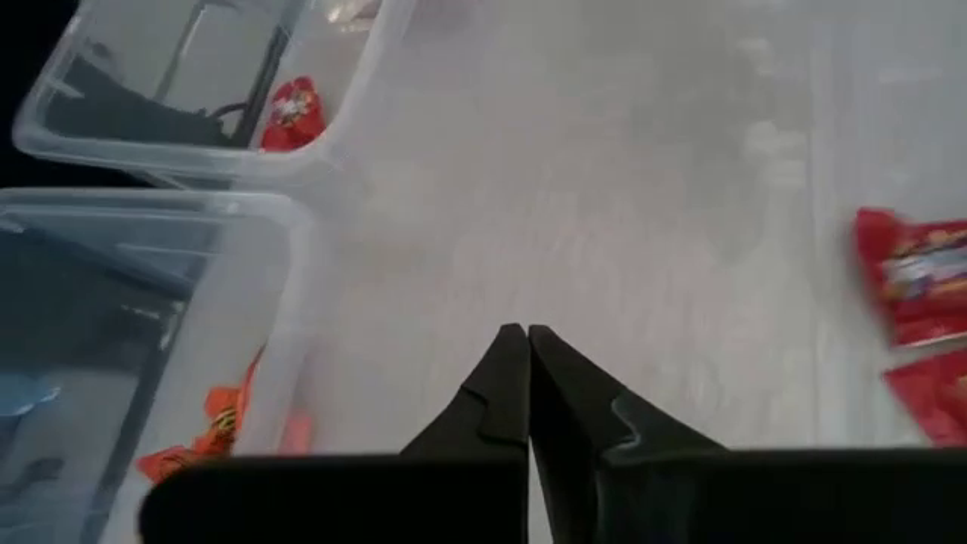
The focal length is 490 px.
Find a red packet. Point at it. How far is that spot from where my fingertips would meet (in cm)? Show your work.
Where the fingertips would meet: pixel (528, 355), depth ≈ 10.9 cm
Red packet: pixel (911, 254), depth ≈ 22.4 cm
Ahead = object depth − fingertip depth = 22.4 − 10.9 = 11.5 cm
Right of the fingertips ≈ 18.9 cm
Down from the fingertips ≈ -2.6 cm
Total distance = √(ahead² + right² + down²) = √(11.5² + 18.9² + (-2.6)²) = 22.3 cm
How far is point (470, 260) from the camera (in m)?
0.329
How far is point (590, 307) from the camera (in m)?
0.290
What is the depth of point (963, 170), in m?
0.247
